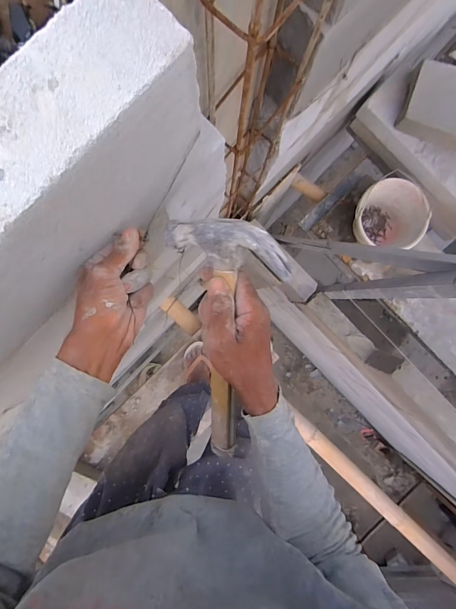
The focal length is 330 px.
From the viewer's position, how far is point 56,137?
214mm

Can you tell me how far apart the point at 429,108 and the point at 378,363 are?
0.852 m

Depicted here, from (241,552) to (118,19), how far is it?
0.488 metres

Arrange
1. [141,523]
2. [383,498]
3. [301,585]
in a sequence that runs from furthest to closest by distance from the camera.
[383,498] → [141,523] → [301,585]

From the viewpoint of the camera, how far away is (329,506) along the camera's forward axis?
1.173 feet

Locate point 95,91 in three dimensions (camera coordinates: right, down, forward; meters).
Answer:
(-0.086, -0.138, 0.214)

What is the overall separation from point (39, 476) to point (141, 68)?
0.333 metres

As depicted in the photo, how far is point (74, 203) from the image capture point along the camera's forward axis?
256 mm

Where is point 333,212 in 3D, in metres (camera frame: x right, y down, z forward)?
(0.429, -0.372, 1.350)

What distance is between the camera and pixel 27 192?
214 millimetres

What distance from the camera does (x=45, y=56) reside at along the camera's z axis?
21.2 cm

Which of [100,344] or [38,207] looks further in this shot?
[100,344]

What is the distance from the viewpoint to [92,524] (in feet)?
1.354

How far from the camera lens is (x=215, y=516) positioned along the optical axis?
0.412 metres

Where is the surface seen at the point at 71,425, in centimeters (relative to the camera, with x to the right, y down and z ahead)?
(-14.6, 11.2, 30.9)

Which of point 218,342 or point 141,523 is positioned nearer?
point 218,342

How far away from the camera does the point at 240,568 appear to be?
34.6cm

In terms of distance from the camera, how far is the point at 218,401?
39.7cm

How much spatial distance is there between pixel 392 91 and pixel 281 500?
1.300 metres

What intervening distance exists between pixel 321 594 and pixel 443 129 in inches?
51.84

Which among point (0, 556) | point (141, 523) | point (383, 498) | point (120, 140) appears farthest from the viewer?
point (383, 498)

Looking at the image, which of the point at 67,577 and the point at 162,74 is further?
the point at 67,577

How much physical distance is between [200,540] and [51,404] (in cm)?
23.5
